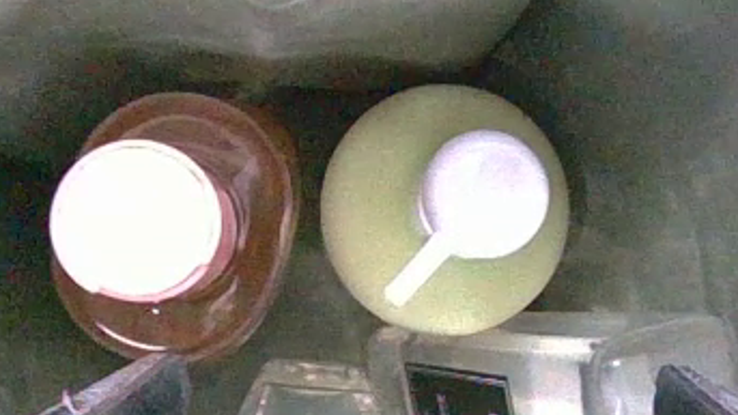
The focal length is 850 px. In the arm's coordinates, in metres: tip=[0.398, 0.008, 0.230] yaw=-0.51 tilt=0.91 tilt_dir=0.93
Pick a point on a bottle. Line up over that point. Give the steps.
Bottle: at (177, 201)
Going straight down, the gripper lands at: (358, 332)
Gap right in the image ≈ -0.045 m
Gap up in the image ≈ 0.032 m
Image right, in the arm's axes = (cos(yaw), sin(yaw)) = (cos(-0.51), sin(-0.51)) = (0.873, -0.488)
Image up, in the arm's axes = (-sin(yaw), cos(yaw)) = (0.488, 0.873)
Move = gap right × image right + gap up × image up = -0.045 × (0.873, -0.488) + 0.032 × (0.488, 0.873) = (-0.024, 0.050) m
Target = tip + move = (0.398, 0.008) + (-0.024, 0.050) = (0.374, 0.058) m
Distance to move = √((-0.024)² + 0.050²) = 0.055 m
Lined up already (within 0.02 m)? 0.055 ≥ 0.02, so no
